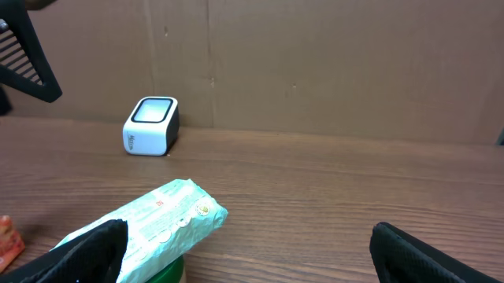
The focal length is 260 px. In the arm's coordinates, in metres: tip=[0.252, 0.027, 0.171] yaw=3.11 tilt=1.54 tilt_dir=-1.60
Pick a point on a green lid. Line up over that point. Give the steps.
Green lid: pixel (172, 271)
Where the gripper would land: below the picture
Error right in the picture ≈ -0.059 m
Error up in the picture ≈ 0.062 m
Picture right, in the arm's axes = (cos(yaw), sin(yaw)) = (cos(3.11), sin(3.11)) = (-1.000, 0.032)
Picture up, in the arm's axes = (-sin(yaw), cos(yaw)) = (-0.032, -1.000)
Move = error right × picture right + error up × picture up = -0.059 × (-1.000, 0.032) + 0.062 × (-0.032, -1.000) = (0.057, -0.064) m
Goal = tip + move = (0.252, 0.027) + (0.057, -0.064) = (0.309, -0.037) m
Distance to move = √(0.057² + (-0.064)²) = 0.086 m
Already lined up (within 0.02 m)? 0.086 ≥ 0.02, so no
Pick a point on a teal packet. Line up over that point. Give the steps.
Teal packet: pixel (176, 215)
Where the gripper would land: below the picture
Error right in the picture ≈ -0.059 m
Error up in the picture ≈ 0.088 m
Picture right, in the arm's axes = (cos(yaw), sin(yaw)) = (cos(3.11), sin(3.11)) = (-1.000, 0.032)
Picture up, in the arm's axes = (-sin(yaw), cos(yaw)) = (-0.032, -1.000)
Move = error right × picture right + error up × picture up = -0.059 × (-1.000, 0.032) + 0.088 × (-0.032, -1.000) = (0.056, -0.090) m
Goal = tip + move = (0.252, 0.027) + (0.056, -0.090) = (0.308, -0.063) m
Distance to move = √(0.056² + (-0.090)²) = 0.106 m
Already lined up (within 0.02 m)? 0.106 ≥ 0.02, so no
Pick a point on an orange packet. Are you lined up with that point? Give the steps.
Orange packet: pixel (14, 251)
Where the gripper would land: below the picture
Error right in the picture ≈ -0.270 m
Error up in the picture ≈ 0.135 m
Picture right, in the arm's axes = (cos(yaw), sin(yaw)) = (cos(3.11), sin(3.11)) = (-1.000, 0.032)
Picture up, in the arm's axes = (-sin(yaw), cos(yaw)) = (-0.032, -1.000)
Move = error right × picture right + error up × picture up = -0.270 × (-1.000, 0.032) + 0.135 × (-0.032, -1.000) = (0.266, -0.144) m
Goal = tip + move = (0.252, 0.027) + (0.266, -0.144) = (0.518, -0.117) m
Distance to move = √(0.266² + (-0.144)²) = 0.302 m
Lined up (within 0.02 m)? 0.302 ≥ 0.02, so no
